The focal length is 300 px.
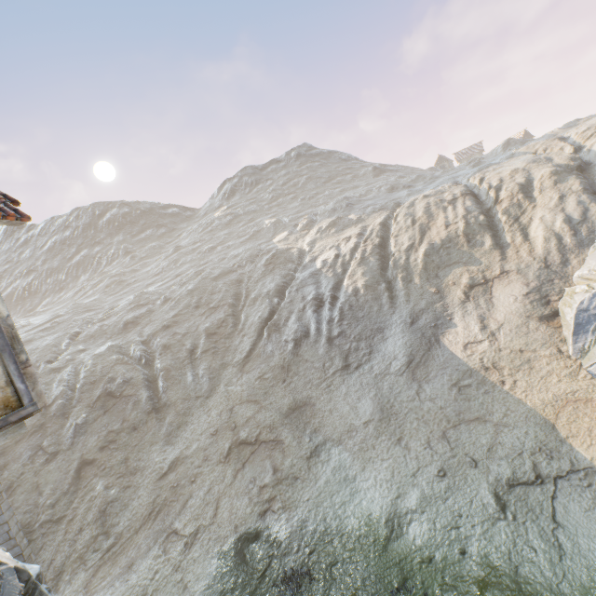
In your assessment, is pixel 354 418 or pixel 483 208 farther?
pixel 483 208

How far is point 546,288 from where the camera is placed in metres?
17.7

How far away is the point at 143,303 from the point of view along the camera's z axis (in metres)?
40.9

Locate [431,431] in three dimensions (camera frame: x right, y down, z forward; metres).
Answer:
(6.24, 6.24, 13.91)

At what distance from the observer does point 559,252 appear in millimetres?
18922

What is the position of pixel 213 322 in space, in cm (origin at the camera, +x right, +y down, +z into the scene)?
(-879, 257, 3109)

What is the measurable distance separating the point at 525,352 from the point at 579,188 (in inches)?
608

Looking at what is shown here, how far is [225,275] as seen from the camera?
4147 centimetres

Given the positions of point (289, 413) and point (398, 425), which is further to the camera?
point (289, 413)

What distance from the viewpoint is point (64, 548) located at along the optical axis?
49.1 ft

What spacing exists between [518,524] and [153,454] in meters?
18.8

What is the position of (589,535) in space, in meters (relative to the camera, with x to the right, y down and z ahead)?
(8.31, 6.79, 8.51)

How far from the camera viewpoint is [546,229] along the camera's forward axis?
20.7m

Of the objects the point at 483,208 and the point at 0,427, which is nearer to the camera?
the point at 0,427

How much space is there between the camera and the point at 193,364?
84.5ft

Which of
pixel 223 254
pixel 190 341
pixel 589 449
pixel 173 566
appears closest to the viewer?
pixel 589 449

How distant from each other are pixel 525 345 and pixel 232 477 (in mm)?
16591

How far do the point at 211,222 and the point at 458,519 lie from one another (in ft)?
255

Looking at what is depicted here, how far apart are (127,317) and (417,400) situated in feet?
116

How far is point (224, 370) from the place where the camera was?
80.3 feet

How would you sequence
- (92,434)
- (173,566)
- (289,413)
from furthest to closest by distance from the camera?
(92,434)
(289,413)
(173,566)

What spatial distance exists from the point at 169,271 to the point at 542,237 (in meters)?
54.3

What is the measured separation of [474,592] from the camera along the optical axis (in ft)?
27.7
